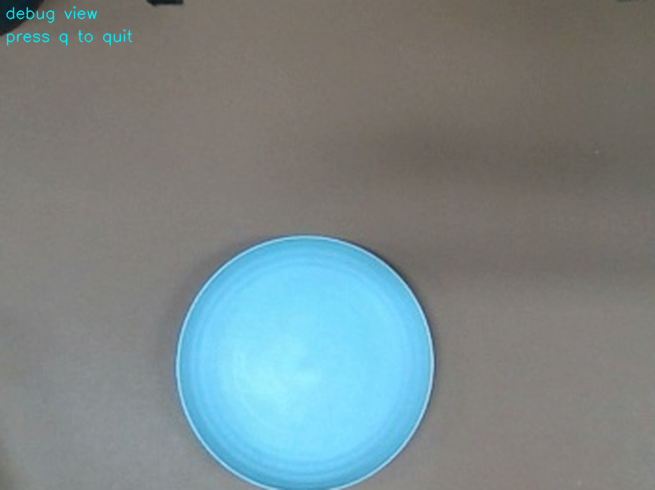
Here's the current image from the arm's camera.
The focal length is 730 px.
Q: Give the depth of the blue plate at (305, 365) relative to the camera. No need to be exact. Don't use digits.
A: five hundred eighty-four millimetres
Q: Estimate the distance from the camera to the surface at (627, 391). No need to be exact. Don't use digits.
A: five hundred eighty-nine millimetres
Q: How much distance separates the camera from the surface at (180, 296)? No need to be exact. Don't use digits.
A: five hundred ninety-two millimetres
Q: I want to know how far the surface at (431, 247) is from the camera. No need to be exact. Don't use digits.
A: six hundred four millimetres
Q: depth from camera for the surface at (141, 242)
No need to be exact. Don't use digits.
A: five hundred ninety-eight millimetres
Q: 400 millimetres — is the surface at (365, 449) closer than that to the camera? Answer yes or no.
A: no
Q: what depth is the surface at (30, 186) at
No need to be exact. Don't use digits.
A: six hundred two millimetres
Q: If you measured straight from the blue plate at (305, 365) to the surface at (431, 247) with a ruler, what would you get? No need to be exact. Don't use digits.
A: one hundred forty-two millimetres
